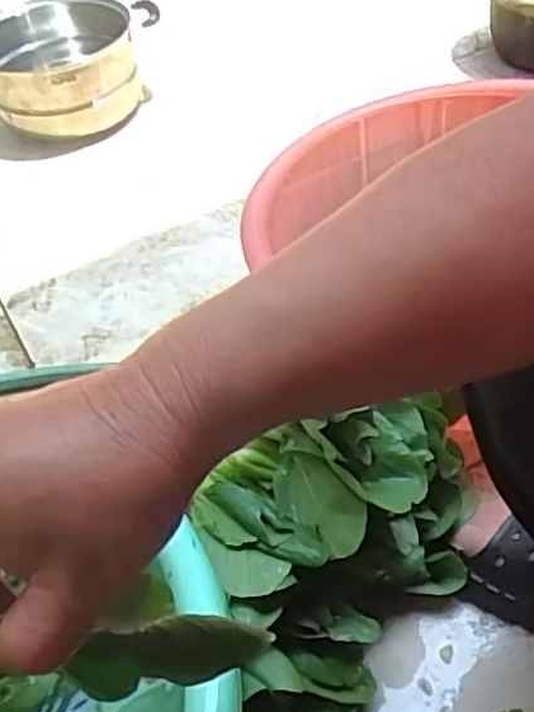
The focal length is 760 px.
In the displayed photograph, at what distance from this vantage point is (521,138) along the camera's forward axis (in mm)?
256

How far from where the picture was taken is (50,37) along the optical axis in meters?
1.423

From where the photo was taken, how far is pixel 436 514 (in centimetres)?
66.4

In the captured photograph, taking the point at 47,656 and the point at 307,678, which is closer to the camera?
the point at 47,656

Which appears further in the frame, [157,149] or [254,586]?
[157,149]

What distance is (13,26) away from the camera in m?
1.365

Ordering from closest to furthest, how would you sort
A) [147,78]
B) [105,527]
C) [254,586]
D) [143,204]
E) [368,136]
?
[105,527] → [254,586] → [368,136] → [147,78] → [143,204]

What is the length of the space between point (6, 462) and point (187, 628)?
0.136m

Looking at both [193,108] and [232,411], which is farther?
[193,108]

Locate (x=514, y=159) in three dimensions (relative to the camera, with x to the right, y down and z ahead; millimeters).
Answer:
(84, -66, 254)

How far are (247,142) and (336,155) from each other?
0.753 m

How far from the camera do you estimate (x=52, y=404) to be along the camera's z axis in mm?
258

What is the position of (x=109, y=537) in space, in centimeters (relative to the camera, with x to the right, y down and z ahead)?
(-4.9, 5.7, 24.2)

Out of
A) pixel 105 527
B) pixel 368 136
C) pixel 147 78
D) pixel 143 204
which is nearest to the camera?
pixel 105 527

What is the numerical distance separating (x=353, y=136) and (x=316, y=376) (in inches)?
30.52

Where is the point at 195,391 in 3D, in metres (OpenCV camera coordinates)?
(-0.023, 0.012, 0.252)

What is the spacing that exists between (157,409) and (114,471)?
24mm

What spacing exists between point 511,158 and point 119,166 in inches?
54.05

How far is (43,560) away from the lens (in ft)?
0.792

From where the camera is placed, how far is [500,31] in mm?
1300

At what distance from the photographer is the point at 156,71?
1418 mm

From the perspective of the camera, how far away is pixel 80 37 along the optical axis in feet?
4.689

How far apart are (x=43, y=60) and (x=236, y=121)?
1.272 ft
